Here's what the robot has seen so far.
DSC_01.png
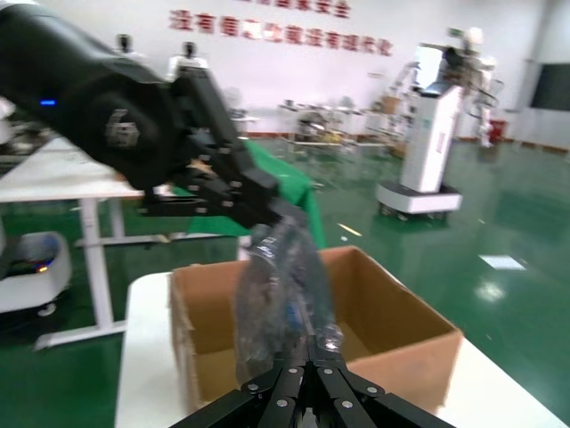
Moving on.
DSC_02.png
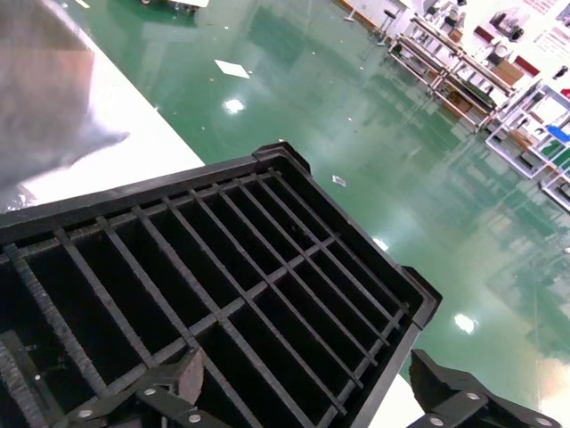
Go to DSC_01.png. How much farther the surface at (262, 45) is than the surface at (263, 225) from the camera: 5.4 meters.
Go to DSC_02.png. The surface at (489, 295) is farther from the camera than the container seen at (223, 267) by 2.1 meters.
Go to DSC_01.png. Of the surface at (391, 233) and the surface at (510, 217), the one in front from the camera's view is the surface at (391, 233).
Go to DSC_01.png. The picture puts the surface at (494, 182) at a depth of 4.5 meters.
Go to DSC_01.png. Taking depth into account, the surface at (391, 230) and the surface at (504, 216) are 1.3 meters apart.
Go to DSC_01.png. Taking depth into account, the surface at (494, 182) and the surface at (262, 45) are 4.1 meters apart.
